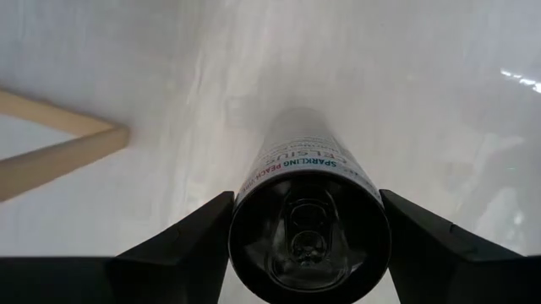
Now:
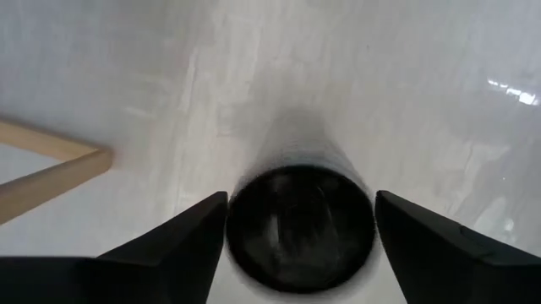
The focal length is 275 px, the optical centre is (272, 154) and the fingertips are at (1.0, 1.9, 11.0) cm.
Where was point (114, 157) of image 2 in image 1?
[130, 135]
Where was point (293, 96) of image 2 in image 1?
[299, 86]
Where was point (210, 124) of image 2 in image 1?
[220, 111]
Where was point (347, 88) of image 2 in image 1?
[353, 78]
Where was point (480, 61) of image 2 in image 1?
[493, 51]
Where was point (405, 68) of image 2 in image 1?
[413, 59]
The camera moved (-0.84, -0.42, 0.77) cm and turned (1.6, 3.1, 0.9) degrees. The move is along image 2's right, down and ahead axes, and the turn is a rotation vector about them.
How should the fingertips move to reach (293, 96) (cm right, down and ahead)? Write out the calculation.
Match in image 1: (299, 86)
Lens distortion: small
With the camera's turn undone = (299, 86) rotated by (-1.6, -3.1, -0.9) degrees = (283, 94)
Shift in x = 283 - 293 = -10 px
Pixels from centre = 283 - 272 = 11 px
Depth = (focal length · move right - pixels from centre · move ahead) / shift = (275 · (-0.84) - 11 · 0.77) / (-10) = (-231 - 8.47) / (-10) = -239.47 / (-10) = 23.9 cm
Right of the camera = (x - centre x) · depth / focal length = (293 - 272) · 23.9 / 275 = 1.8 cm
Down from the camera = (y - centre y) · depth / focal length = (96 - 154) · 23.9 / 275 = -5.0 cm
Offset = (right, down, depth) - fingertips = (1.8, -5.0, 23.9) - (1.0, 1.9, 11.0) = (0.8, -6.9, 12.9) cm
Between the fingers? no
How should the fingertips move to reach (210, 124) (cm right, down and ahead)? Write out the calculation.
Match in image 1: (220, 111)
Lens distortion: small
With the camera's turn undone = (220, 111) rotated by (-1.6, -3.1, -0.9) degrees = (204, 119)
Shift in x = 204 - 210 = -6 px, too small to triangulate
Depth by eye ≈ 24.8 cm
Right of the camera = (x - centre x) · depth / focal length = (210 - 272) · 24.8 / 275 = -5.6 cm
Down from the camera = (y - centre y) · depth / focal length = (124 - 154) · 24.8 / 275 = -2.7 cm
Offset = (right, down, depth) - fingertips = (-5.6, -2.7, 24.8) - (1.0, 1.9, 11.0) = (-6.6, -4.6, 13.8) cm
Between the fingers? no
